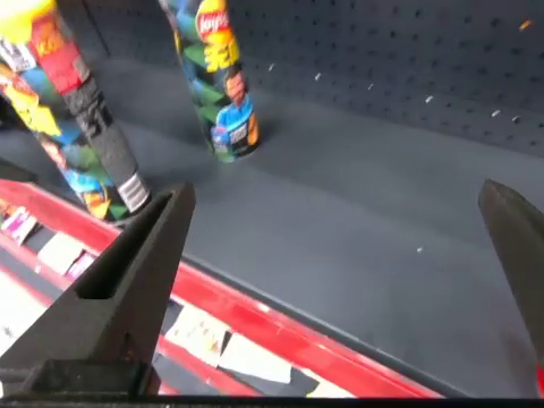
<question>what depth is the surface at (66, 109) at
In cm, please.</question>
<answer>Roughly 30.3 centimeters</answer>
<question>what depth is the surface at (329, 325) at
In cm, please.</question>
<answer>Roughly 28.8 centimeters</answer>
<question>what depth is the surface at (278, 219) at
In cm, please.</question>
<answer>Roughly 37.5 centimeters</answer>
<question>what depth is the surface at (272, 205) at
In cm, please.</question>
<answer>Roughly 38.9 centimeters</answer>
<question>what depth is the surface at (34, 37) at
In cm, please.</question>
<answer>Roughly 26.6 centimeters</answer>
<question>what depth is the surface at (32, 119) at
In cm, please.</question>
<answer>Roughly 30.7 centimeters</answer>
